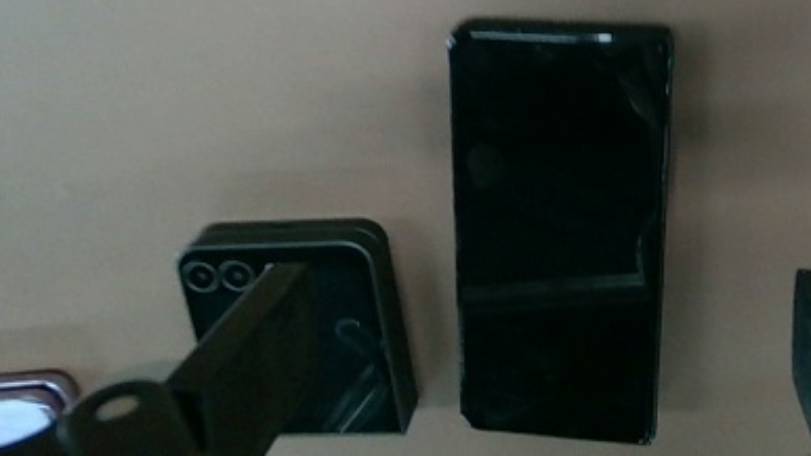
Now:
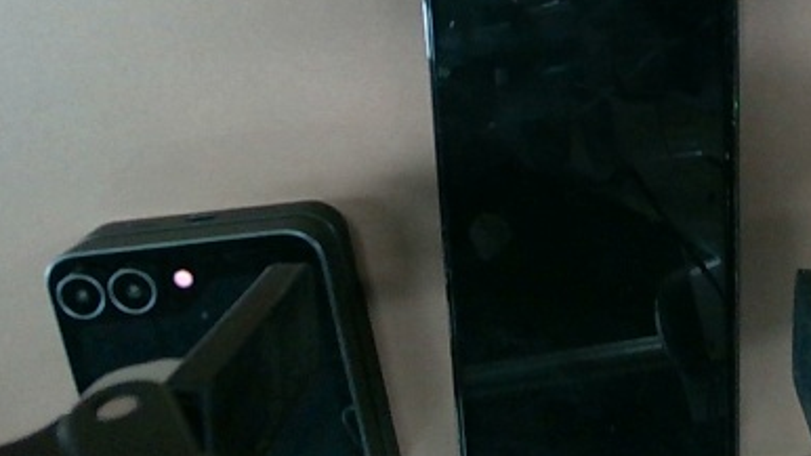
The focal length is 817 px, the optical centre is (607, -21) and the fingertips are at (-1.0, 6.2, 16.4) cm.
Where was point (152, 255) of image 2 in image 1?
[249, 252]
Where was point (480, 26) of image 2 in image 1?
[488, 118]
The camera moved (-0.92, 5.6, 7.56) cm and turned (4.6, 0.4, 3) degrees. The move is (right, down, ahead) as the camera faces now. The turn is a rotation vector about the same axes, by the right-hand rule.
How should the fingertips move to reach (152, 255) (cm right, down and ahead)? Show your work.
Same point in image 1: (249, 252)
Lens distortion: small
With the camera's turn undone = (249, 252) rotated by (-4.6, -0.4, -3) degrees = (248, 348)
Disparity in x = 248 - 152 = 96 px
Pixels from centre = 248 - 607 = -359 px
Depth = (focal length × move right - pixels from centre × move ahead) / disparity = (817 × (-0.92) - (-359) × 7.56) / 96 = (-751.64 - (-2714.04)) / 96 = 1962.4 / 96 = 20.4 cm
Right of the camera ≈ -11.5 cm
Down from the camera ≈ 7.0 cm
Offset = (right, down, depth) - fingertips = (-11.5, 7.0, 20.4) - (-1.0, 6.2, 16.4) = (-10.5, 0.8, 4.0) cm
Is that point where the fingertips would close? no
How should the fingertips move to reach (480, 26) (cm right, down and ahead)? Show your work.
Same point in image 1: (488, 118)
Lens distortion: small
With the camera's turn undone = (488, 118) rotated by (-4.6, -0.4, -3) degrees = (489, 193)
Disparity in y = 193 - 26 = 167 px
Pixels from centre = 193 - (-21) = 214 px
Depth = (focal length × move down - pixels from centre × move ahead) / disparity = (817 × 5.6 - 214 × 7.56) / 167 = (4575.2 - 1617.84) / 167 = 2957.36 / 167 = 17.7 cm
Right of the camera = (x - centre x) × depth / focal length = (480 - 607) × 17.7 / 817 = -2.8 cm
Down from the camera = (y - centre y) × depth / focal length = (26 - (-21)) × 17.7 / 817 = 1.0 cm
Offset = (right, down, depth) - fingertips = (-2.8, 1.0, 17.7) - (-1.0, 6.2, 16.4) = (-1.8, -5.2, 1.3) cm
Is that point where the fingertips would close? no
